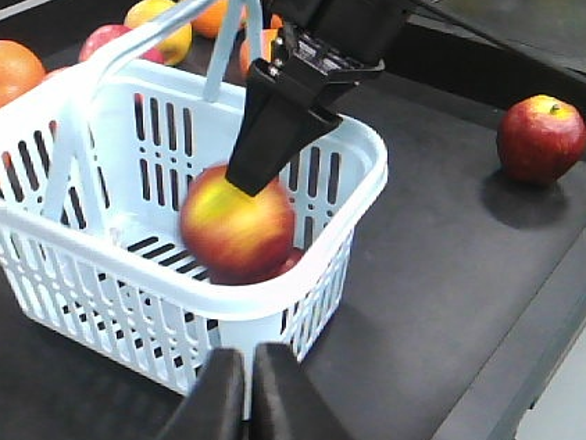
Checking pixel (574,275) against pixel (109,200), the farther from the camera turns out to be pixel (109,200).
Of the pair pixel (360,231) and pixel (345,215), the one farther out is pixel (360,231).
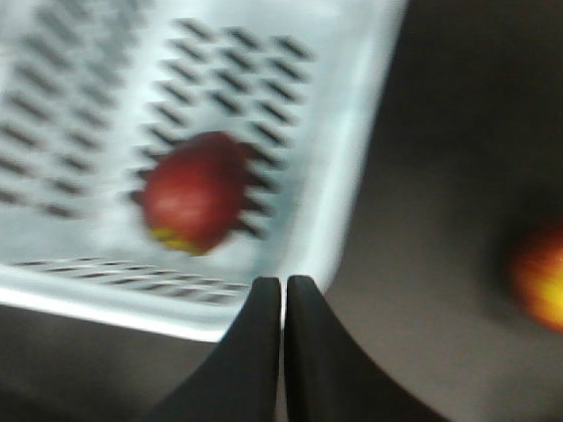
Checking pixel (364,413) against pixel (420,9), the farther from the camera turns out to be pixel (420,9).
Of the pair pixel (167,215) and pixel (471,343), the one farther out is pixel (471,343).
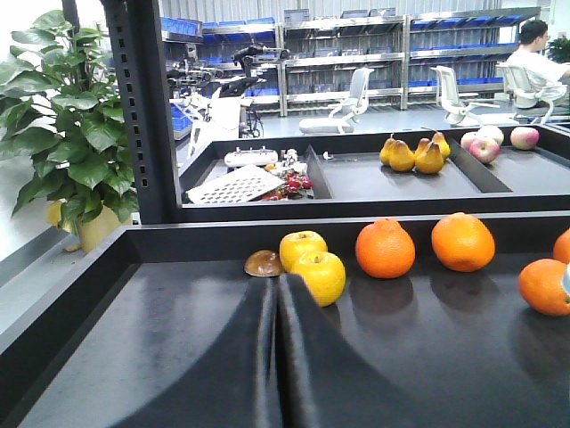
Checking pixel (420,228) against pixel (58,112), the farther from the camera turns out to be pixel (58,112).
Of the pair pixel (335,174) and pixel (45,28), the one farther out is pixel (45,28).
